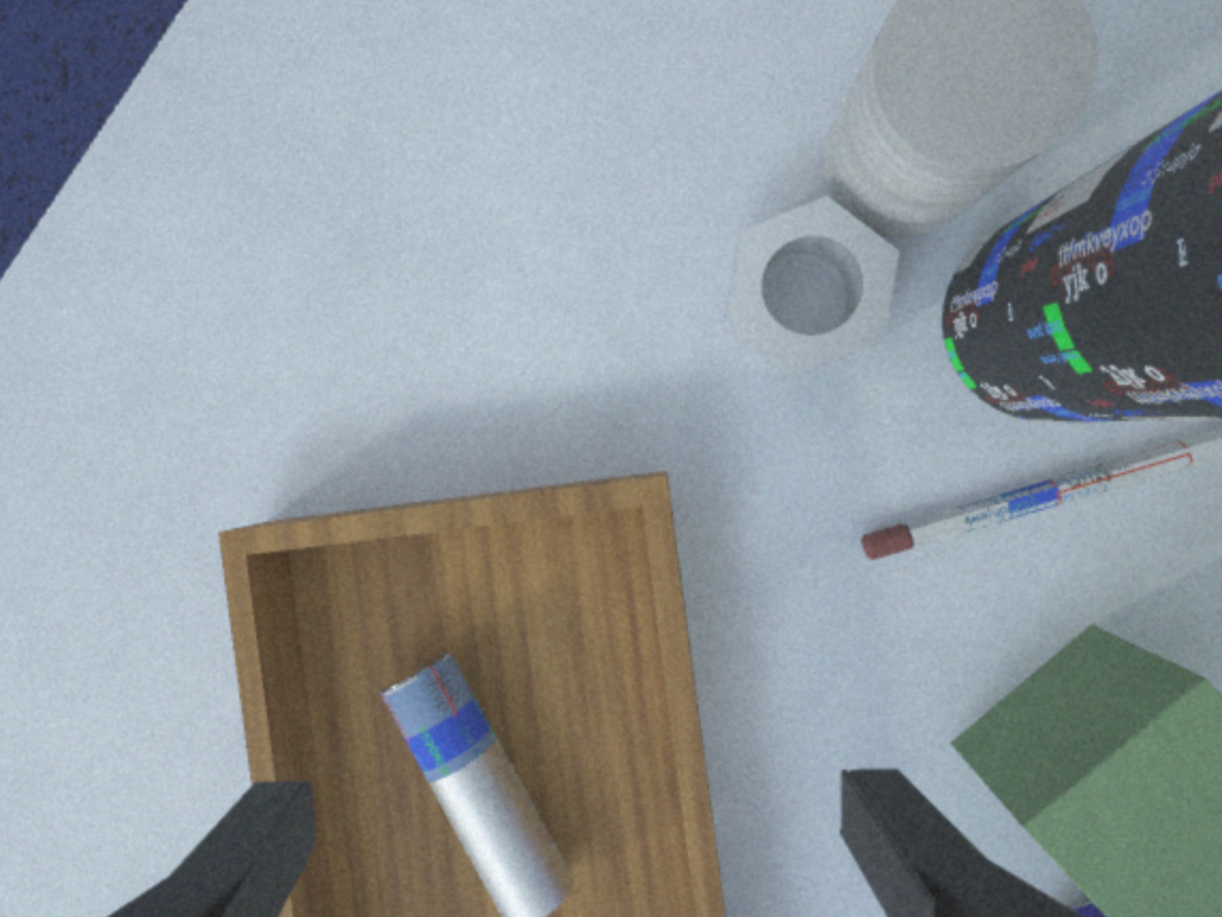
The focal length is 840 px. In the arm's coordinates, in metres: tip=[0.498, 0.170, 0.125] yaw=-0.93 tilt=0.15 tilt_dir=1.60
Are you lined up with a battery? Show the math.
Battery: pixel (479, 791)
Spot straight below the gripper: (627, 616)
Offset right in the image: about -0.037 m
Offset up in the image: about -0.041 m
Image right, in the arm's axes = (cos(yaw), sin(yaw)) = (cos(-0.93), sin(-0.93)) = (0.598, -0.802)
Image up, in the arm's axes = (-sin(yaw), cos(yaw)) = (0.802, 0.598)
Move = offset right * image right + offset up * image up = -0.037 * (0.598, -0.802) + (-0.041) * (0.802, 0.598) = (-0.055, 0.005) m
New position = tip + move = (0.498, 0.170) + (-0.055, 0.005) = (0.443, 0.175) m
Length of the move = sqrt((-0.055)^2 + 0.005^2) = 0.055 m
Lined up (within 0.02 m)? 0.055 >= 0.02, so no
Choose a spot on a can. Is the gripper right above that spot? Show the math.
Can: pixel (1124, 283)
Spot straight below the gripper: (627, 616)
Offset right in the image: about 0.084 m
Offset up in the image: about 0.073 m
Image right, in the arm's axes = (cos(yaw), sin(yaw)) = (cos(-0.93), sin(-0.93)) = (0.598, -0.802)
Image up, in the arm's axes = (-sin(yaw), cos(yaw)) = (0.802, 0.598)
Move = offset right * image right + offset up * image up = 0.084 * (0.598, -0.802) + 0.073 * (0.802, 0.598) = (0.109, -0.024) m
New position = tip + move = (0.498, 0.170) + (0.109, -0.024) = (0.607, 0.146) m
Length of the move = sqrt(0.109^2 + (-0.024)^2) = 0.112 m
Lined up (within 0.02 m)? 0.112 >= 0.02, so no
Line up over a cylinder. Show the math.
Cylinder: pixel (960, 92)
Spot straight below the gripper: (627, 616)
Offset right in the image: about 0.071 m
Offset up in the image: about 0.117 m
Image right, in the arm's axes = (cos(yaw), sin(yaw)) = (cos(-0.93), sin(-0.93)) = (0.598, -0.802)
Image up, in the arm's axes = (-sin(yaw), cos(yaw)) = (0.802, 0.598)
Move = offset right * image right + offset up * image up = 0.071 * (0.598, -0.802) + 0.117 * (0.802, 0.598) = (0.136, 0.013) m
New position = tip + move = (0.498, 0.170) + (0.136, 0.013) = (0.634, 0.183) m
Length of the move = sqrt(0.136^2 + 0.013^2) = 0.137 m
Lined up before the move (within 0.02 m)? 0.137 >= 0.02, so no
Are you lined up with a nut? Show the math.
Nut: pixel (836, 246)
Spot straight below the gripper: (627, 616)
Offset right in the image: about 0.055 m
Offset up in the image: about 0.096 m
Image right, in the arm's axes = (cos(yaw), sin(yaw)) = (cos(-0.93), sin(-0.93)) = (0.598, -0.802)
Image up, in the arm's axes = (-sin(yaw), cos(yaw)) = (0.802, 0.598)
Move = offset right * image right + offset up * image up = 0.055 * (0.598, -0.802) + 0.096 * (0.802, 0.598) = (0.110, 0.013) m
New position = tip + move = (0.498, 0.170) + (0.110, 0.013) = (0.608, 0.183) m
Length of the move = sqrt(0.110^2 + 0.013^2) = 0.111 m
Lined up (within 0.02 m)? 0.111 >= 0.02, so no
